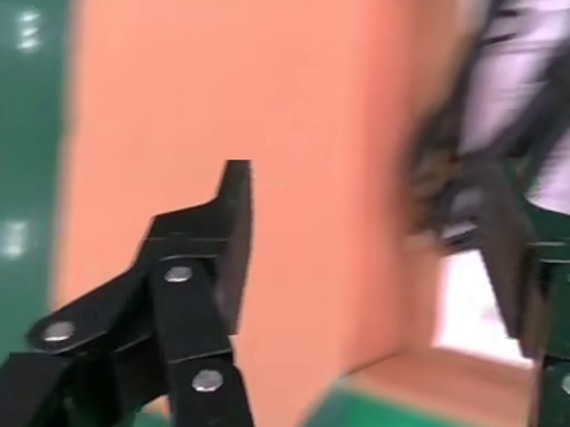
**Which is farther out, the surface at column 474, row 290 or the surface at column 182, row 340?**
surface at column 474, row 290

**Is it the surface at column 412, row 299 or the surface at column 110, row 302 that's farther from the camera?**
surface at column 412, row 299

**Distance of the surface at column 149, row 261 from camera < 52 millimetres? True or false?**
False.

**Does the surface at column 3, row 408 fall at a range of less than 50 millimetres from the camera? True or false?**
False.

